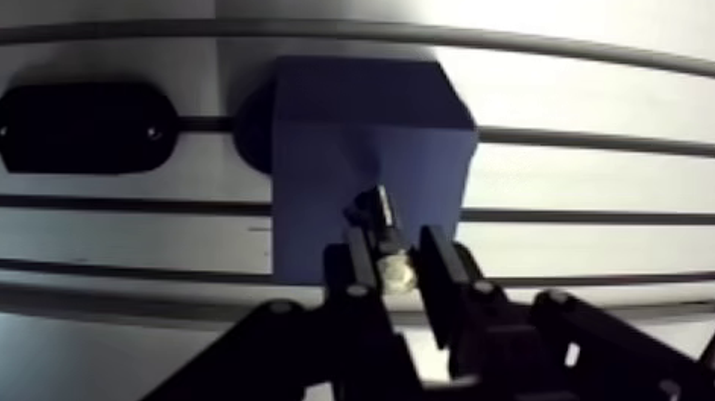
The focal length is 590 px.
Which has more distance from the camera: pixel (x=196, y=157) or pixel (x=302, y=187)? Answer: pixel (x=196, y=157)
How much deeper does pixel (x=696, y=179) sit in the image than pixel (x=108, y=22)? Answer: 68 millimetres
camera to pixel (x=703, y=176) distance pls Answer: 317 millimetres
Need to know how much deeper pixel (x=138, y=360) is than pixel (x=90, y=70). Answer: 101 millimetres
